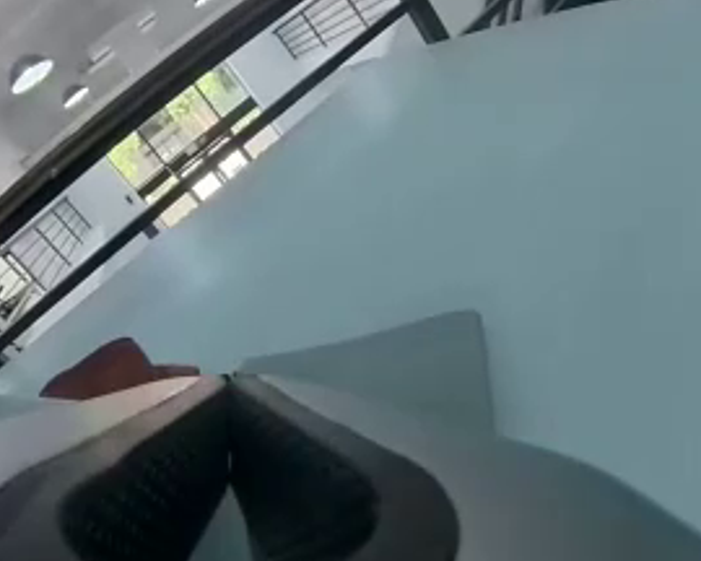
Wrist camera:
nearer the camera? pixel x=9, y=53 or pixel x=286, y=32 pixel x=9, y=53
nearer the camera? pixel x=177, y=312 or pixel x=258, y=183 pixel x=177, y=312
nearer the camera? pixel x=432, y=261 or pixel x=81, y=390 pixel x=81, y=390
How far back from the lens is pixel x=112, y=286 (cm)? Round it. 58 centimeters
